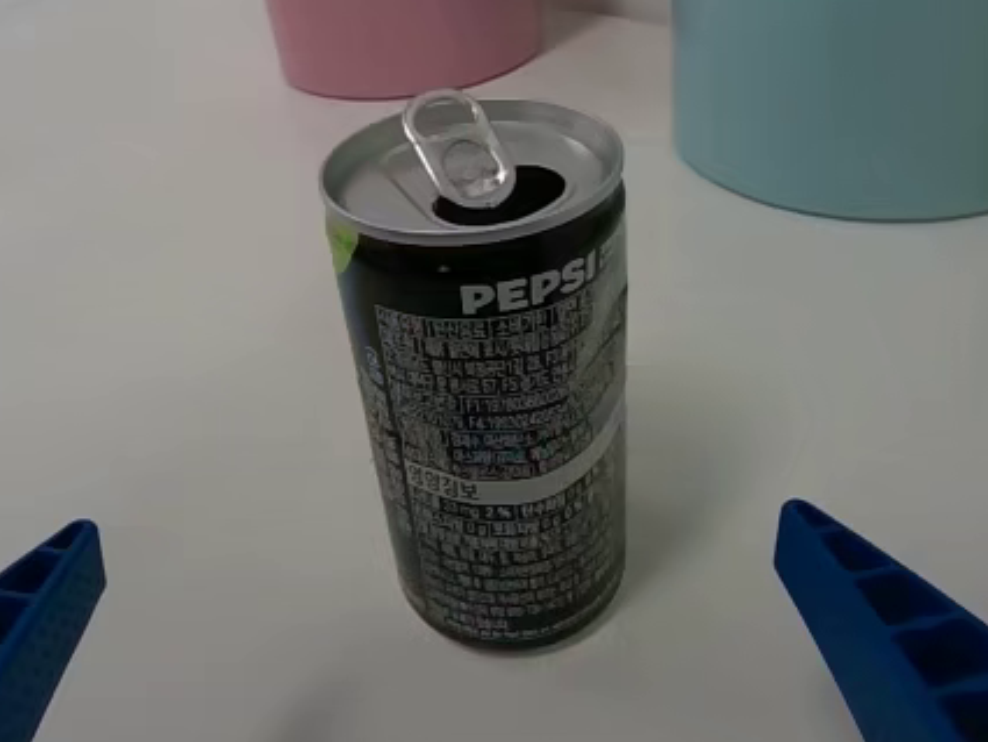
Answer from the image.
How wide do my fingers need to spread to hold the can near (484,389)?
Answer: Roughly 5.0 centimeters.
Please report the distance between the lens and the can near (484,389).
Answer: Roughly 15.1 centimeters.
